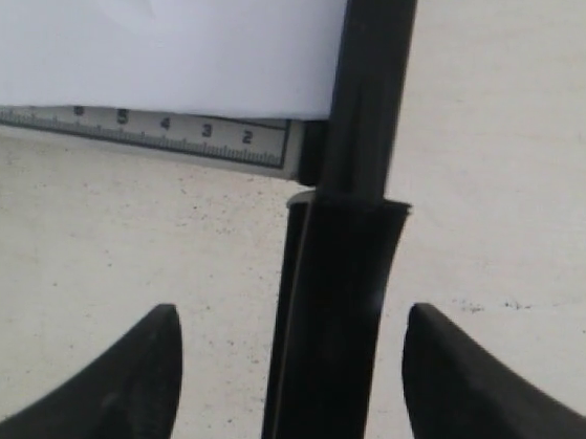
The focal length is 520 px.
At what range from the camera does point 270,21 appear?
120 millimetres

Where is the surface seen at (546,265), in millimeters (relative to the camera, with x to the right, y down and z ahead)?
(88, 16, 180)

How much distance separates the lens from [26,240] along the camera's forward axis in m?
0.16

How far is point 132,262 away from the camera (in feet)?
0.55

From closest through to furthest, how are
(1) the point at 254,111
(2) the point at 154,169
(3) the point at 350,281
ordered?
(3) the point at 350,281, (1) the point at 254,111, (2) the point at 154,169

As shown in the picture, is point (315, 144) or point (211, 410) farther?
point (211, 410)

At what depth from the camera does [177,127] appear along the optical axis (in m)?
0.13

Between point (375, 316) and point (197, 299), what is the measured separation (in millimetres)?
83

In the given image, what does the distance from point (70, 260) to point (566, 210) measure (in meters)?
0.17

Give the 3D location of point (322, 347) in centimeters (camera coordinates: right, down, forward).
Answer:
(0.6, 2.5, 10.2)

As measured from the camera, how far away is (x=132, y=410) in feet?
0.28

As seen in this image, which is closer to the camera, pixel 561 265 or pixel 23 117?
pixel 23 117

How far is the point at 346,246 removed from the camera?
0.326 ft

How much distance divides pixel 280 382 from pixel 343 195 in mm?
39

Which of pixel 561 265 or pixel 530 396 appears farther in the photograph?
pixel 561 265

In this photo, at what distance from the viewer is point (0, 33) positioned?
0.390 feet

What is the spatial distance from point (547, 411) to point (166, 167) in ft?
0.41

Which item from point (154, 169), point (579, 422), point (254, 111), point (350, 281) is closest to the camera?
point (579, 422)

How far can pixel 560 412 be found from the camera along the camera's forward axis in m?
0.08

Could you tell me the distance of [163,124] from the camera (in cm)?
12.6

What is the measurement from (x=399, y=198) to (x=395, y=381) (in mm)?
63

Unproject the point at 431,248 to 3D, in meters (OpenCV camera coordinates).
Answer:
(0.047, 0.010, 0.176)

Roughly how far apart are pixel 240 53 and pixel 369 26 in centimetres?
3.1
